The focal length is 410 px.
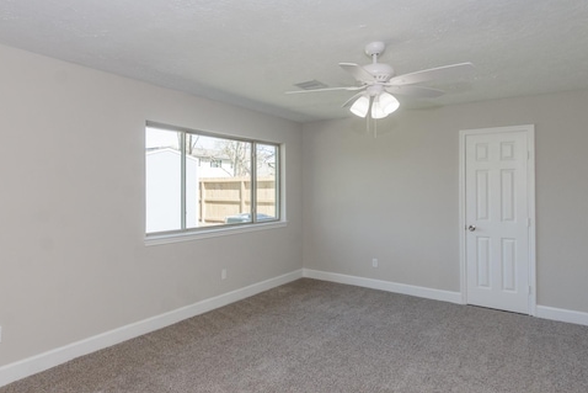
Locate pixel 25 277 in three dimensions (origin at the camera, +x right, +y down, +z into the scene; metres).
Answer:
(-2.00, 0.60, 2.92)

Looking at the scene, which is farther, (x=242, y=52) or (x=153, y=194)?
(x=153, y=194)

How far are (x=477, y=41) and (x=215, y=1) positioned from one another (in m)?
1.84

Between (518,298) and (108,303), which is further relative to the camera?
(518,298)

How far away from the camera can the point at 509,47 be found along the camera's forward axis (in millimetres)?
3097

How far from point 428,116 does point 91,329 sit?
441 centimetres

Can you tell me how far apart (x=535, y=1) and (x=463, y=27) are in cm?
42

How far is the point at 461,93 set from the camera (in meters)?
4.48

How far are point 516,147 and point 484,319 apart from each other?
6.29 feet

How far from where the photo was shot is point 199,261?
14.7 feet

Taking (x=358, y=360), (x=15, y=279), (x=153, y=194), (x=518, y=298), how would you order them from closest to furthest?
(x=15, y=279) < (x=358, y=360) < (x=153, y=194) < (x=518, y=298)

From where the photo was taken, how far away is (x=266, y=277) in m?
5.54

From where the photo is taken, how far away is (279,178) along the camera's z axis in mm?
5969

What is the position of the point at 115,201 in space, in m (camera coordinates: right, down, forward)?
(-1.61, 0.04, 3.58)

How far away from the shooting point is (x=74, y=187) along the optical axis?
3243 mm

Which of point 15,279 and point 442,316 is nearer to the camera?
point 15,279

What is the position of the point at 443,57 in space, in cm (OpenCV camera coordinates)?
(113, -107, 325)

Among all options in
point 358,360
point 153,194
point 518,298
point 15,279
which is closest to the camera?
point 15,279

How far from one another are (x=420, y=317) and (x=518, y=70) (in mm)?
2577

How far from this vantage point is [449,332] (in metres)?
4.12

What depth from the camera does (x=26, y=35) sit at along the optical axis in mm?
2596

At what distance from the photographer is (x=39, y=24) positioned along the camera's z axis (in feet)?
7.97

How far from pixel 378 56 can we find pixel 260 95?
63.9 inches
